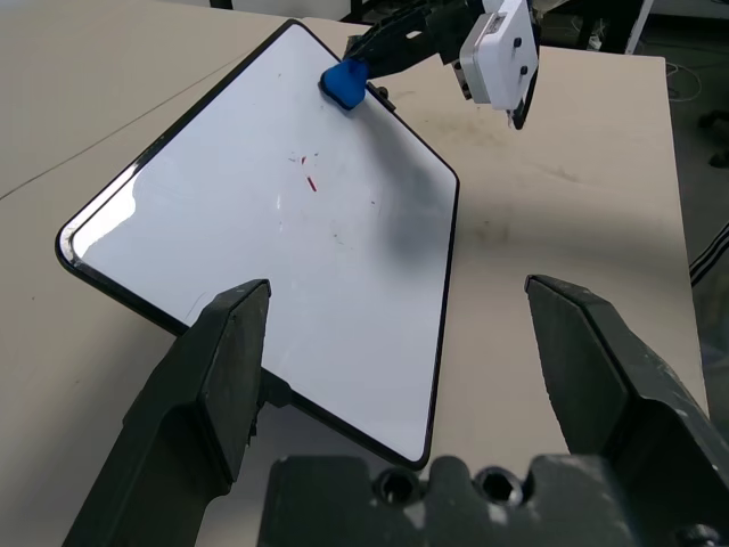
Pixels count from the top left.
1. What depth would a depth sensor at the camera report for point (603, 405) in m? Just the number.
0.085
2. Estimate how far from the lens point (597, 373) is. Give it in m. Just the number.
0.088
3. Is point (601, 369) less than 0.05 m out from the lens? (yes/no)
No.
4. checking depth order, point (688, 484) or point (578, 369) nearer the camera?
point (688, 484)
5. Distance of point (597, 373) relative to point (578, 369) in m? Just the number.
0.008
